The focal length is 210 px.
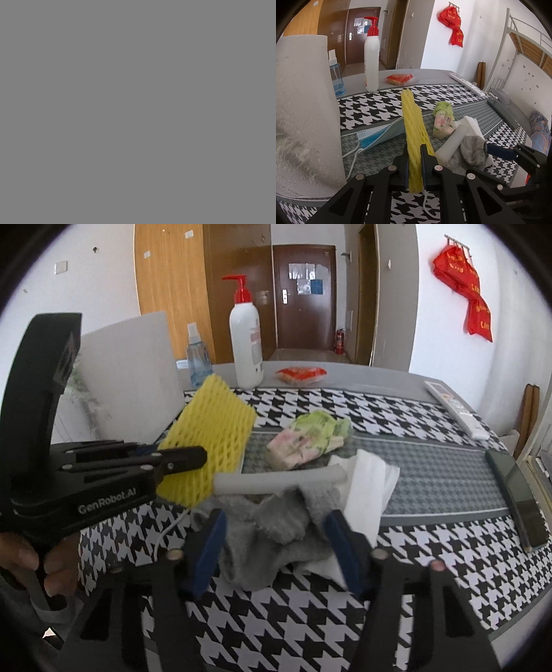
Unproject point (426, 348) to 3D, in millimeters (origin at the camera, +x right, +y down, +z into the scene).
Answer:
(881, -652, 882)

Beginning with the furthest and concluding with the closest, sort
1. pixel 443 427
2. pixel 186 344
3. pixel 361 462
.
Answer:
pixel 186 344
pixel 443 427
pixel 361 462

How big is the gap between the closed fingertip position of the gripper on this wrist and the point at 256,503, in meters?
0.033

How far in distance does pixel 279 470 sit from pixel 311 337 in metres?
3.688

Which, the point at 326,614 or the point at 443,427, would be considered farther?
the point at 443,427

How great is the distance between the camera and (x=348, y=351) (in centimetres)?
269.9

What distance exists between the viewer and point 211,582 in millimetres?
120

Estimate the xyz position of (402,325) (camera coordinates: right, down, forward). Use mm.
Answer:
(819, -860, 987)

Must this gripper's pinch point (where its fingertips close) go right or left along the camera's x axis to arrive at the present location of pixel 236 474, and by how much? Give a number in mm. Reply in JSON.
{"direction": "left", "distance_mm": 32}

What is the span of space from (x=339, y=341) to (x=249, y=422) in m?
3.504

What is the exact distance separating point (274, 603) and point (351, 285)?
3.372 meters

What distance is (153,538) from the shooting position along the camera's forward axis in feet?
0.470

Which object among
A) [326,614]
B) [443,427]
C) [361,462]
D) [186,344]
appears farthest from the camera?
[186,344]

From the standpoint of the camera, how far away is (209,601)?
0.109 meters

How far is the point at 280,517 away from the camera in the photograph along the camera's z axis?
11.8 centimetres

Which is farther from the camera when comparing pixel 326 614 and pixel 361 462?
pixel 361 462

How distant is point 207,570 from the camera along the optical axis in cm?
7.3

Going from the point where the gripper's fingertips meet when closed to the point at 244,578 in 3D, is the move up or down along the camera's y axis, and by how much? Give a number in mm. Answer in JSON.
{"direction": "down", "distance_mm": 36}

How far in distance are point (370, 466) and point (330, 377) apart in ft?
0.832

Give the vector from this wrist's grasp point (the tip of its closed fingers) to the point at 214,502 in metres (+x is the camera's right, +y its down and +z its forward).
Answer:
(-0.046, -0.005, 0.017)

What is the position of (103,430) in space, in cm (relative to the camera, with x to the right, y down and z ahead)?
(-16.5, -2.7, 15.1)

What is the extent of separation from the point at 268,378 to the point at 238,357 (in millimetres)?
82

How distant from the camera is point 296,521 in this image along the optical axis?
4.58 inches

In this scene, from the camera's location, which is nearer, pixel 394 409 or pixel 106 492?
pixel 106 492

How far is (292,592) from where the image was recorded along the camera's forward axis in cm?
11.4

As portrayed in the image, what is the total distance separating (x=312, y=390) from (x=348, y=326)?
3173 mm

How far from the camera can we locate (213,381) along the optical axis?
170 millimetres
